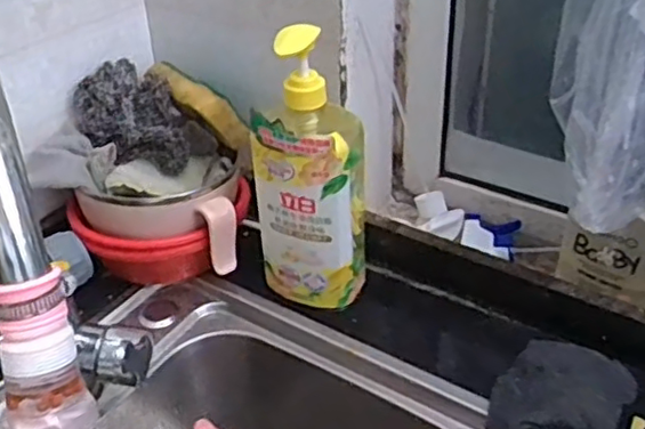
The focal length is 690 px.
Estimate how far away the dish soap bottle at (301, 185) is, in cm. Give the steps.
Edges: (310, 24), (308, 308)
True span: about 25.0 cm
Apparent span = sqrt((310 - 308)^2 + (308 - 24)^2) = 284 px
Depth = focal length * true span / apparent span = 690 * 25.0 / 284 = 60.7 cm
